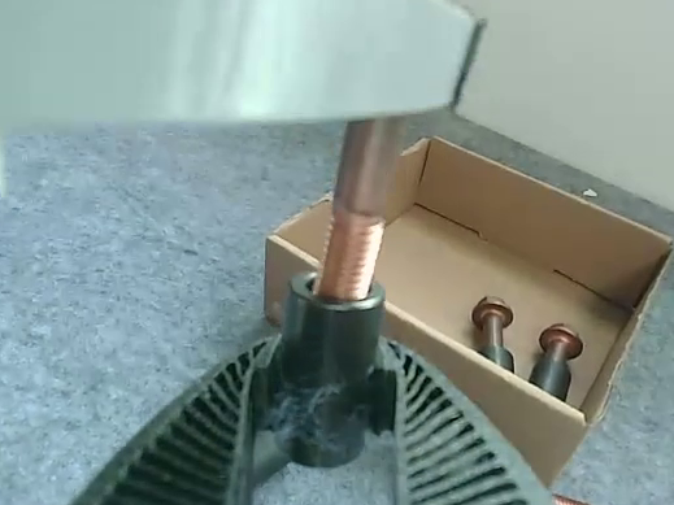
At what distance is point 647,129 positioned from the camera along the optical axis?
16.69 inches

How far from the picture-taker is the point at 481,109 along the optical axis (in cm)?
50.9

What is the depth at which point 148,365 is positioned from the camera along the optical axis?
0.886ft

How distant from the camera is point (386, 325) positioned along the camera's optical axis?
24.2 centimetres

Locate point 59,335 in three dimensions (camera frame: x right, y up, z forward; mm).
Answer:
(-129, -38, 279)

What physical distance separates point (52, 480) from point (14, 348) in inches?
2.90

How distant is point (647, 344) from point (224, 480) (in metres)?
0.295

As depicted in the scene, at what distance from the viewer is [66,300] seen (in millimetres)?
298

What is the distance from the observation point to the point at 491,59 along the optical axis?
19.11 inches

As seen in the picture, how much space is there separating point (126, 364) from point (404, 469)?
0.210 meters

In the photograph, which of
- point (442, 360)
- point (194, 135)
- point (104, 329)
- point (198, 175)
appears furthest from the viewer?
point (194, 135)

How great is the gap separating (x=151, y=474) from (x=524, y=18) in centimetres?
46.2

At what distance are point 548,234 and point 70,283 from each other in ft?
0.866

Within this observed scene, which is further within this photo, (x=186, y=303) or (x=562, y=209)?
(x=562, y=209)

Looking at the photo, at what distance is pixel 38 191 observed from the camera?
37.0 centimetres

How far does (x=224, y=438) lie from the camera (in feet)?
0.310

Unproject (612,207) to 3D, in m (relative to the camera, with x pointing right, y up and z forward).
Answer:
(0.203, 0.034, 0.425)

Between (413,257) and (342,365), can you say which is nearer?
(342,365)

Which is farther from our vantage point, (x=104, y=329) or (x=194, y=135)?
(x=194, y=135)

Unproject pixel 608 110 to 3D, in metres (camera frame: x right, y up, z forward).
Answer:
(0.207, 0.108, 0.438)

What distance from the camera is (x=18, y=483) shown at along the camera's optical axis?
0.726ft

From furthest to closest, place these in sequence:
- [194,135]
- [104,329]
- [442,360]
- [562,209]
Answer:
[194,135]
[562,209]
[104,329]
[442,360]

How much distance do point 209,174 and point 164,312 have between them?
0.452 ft
